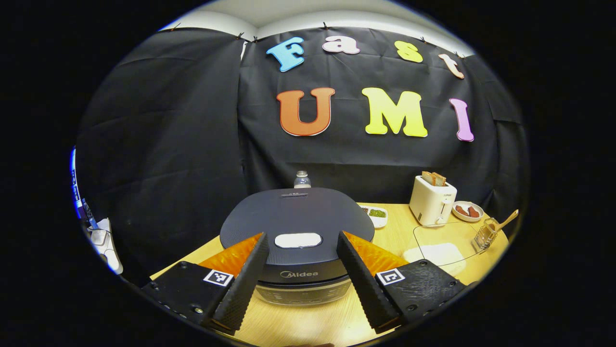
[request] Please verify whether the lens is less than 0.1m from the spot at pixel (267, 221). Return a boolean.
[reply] False
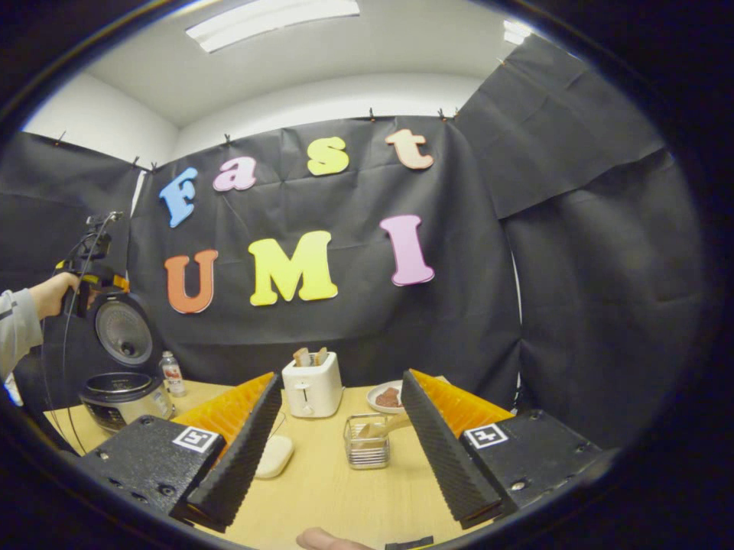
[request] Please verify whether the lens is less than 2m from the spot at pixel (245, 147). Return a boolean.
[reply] True
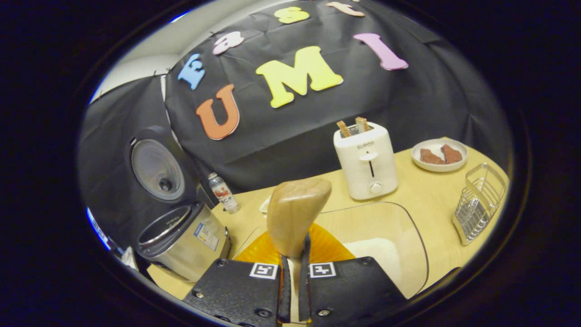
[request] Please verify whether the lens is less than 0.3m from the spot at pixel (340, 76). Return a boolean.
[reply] False
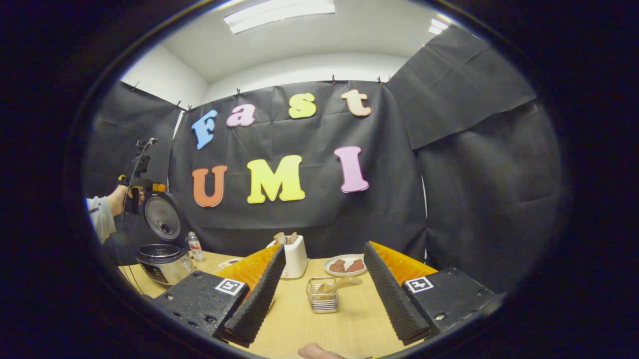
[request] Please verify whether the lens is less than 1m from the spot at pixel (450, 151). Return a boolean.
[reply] True
